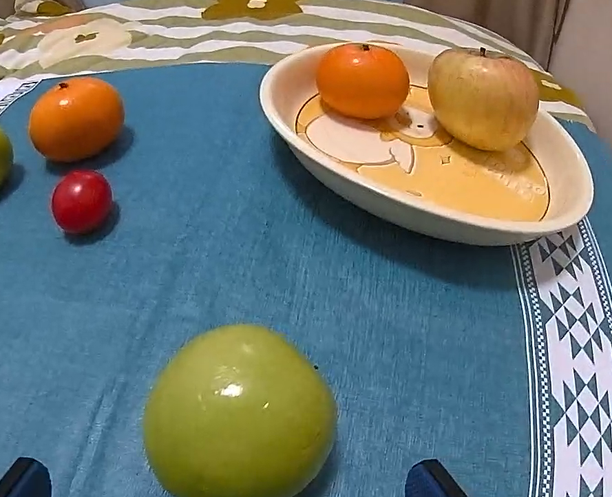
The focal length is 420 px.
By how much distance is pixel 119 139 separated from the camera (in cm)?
25.2

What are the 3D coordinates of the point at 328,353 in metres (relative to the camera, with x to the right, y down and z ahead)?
(0.009, 0.039, 0.156)

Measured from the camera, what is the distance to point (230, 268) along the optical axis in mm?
181

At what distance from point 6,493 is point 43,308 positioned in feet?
0.371

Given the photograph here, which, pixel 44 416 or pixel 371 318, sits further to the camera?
pixel 371 318

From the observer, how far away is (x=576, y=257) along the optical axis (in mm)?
208

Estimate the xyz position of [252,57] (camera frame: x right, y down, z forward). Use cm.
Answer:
(-8.5, -37.3, 75.4)

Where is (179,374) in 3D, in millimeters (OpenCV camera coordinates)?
(-32, 31, 99)

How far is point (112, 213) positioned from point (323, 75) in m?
0.148

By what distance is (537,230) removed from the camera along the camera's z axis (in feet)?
0.542

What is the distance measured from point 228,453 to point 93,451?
6.9 cm

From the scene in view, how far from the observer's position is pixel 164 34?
0.893 metres

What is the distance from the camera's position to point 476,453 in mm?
134

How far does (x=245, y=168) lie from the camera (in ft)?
0.751

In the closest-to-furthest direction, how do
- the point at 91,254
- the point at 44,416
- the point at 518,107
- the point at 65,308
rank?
the point at 44,416
the point at 65,308
the point at 91,254
the point at 518,107

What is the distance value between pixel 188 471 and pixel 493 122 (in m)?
0.229

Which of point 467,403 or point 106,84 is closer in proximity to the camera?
point 467,403

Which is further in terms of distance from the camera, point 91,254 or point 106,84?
point 106,84

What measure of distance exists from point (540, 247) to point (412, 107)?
13.0cm

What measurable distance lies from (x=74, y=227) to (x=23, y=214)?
0.056m

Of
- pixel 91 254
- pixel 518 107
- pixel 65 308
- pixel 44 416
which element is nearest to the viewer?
pixel 44 416

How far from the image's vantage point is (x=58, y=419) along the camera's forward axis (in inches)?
5.04

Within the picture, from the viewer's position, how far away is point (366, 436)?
136mm
